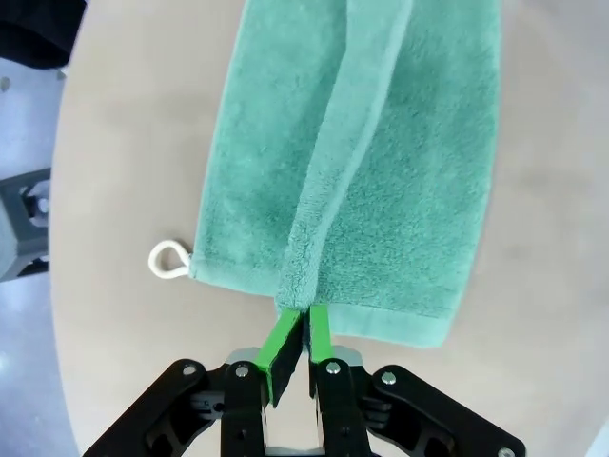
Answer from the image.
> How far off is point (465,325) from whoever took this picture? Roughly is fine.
Around 0.23 m.
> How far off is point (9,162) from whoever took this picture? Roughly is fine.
Around 1.05 m.
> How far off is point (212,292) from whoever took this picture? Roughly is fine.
Around 0.23 m.
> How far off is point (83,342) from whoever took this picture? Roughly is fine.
Around 0.24 m.
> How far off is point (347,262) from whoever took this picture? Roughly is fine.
Around 0.21 m.
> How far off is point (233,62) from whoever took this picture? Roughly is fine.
Around 0.20 m.
